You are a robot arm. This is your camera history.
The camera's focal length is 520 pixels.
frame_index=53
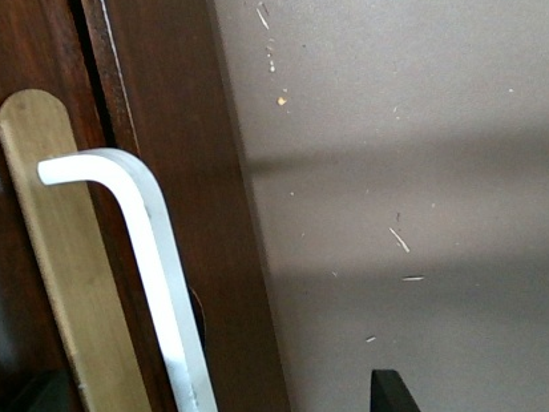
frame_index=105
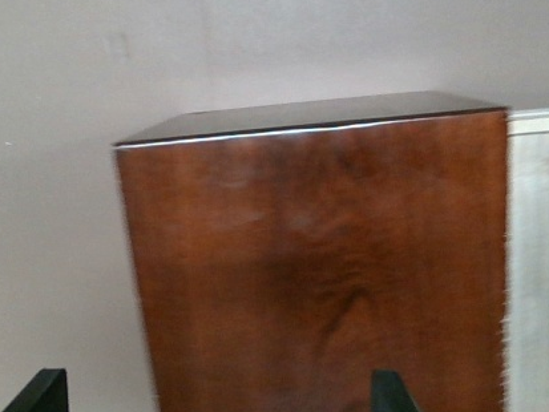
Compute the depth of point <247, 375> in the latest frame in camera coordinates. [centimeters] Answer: 38.0 cm
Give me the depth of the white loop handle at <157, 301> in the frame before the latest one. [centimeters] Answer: 14.8 cm
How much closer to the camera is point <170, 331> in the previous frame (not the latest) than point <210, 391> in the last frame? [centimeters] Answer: 23.5 cm
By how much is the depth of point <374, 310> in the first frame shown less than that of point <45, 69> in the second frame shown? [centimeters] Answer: 22.7 cm
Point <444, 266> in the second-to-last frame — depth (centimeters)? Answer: 28.6 cm
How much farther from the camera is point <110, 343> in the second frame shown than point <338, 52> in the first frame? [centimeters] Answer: 35.0 cm
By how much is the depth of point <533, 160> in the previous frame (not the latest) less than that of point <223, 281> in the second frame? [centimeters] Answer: 10.2 cm
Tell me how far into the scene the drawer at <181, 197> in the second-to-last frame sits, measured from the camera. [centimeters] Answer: 21.2 cm
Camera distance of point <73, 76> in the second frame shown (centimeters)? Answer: 53.2 cm
